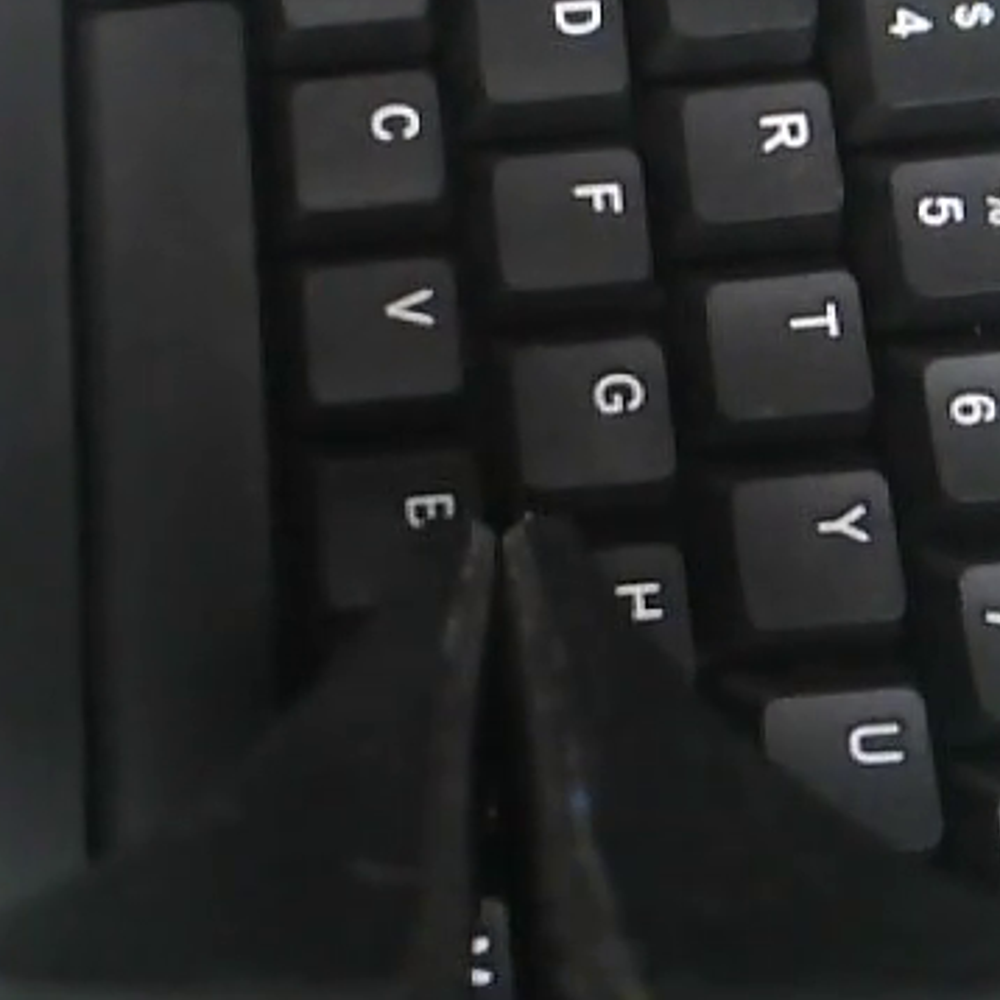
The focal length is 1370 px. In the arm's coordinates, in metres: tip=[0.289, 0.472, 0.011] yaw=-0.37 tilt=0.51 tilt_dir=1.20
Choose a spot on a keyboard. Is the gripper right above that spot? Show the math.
Keyboard: at (744, 132)
Going straight down, the gripper lands at: (494, 686)
Error right in the image ≈ 0.025 m
Error up in the image ≈ 0.052 m
Image right, in the arm's axes = (cos(yaw), sin(yaw)) = (cos(-0.37), sin(-0.37)) = (0.932, -0.362)
Image up, in the arm's axes = (-sin(yaw), cos(yaw)) = (0.362, 0.932)
Move = error right × image right + error up × image up = 0.025 × (0.932, -0.362) + 0.052 × (0.362, 0.932) = (0.042, 0.039) m
Target = tip + move = (0.289, 0.472) + (0.042, 0.039) = (0.331, 0.511) m
Length of the move = √(0.042² + 0.039²) = 0.057 m
Lined up (within 0.02 m)? 0.057 ≥ 0.02, so no
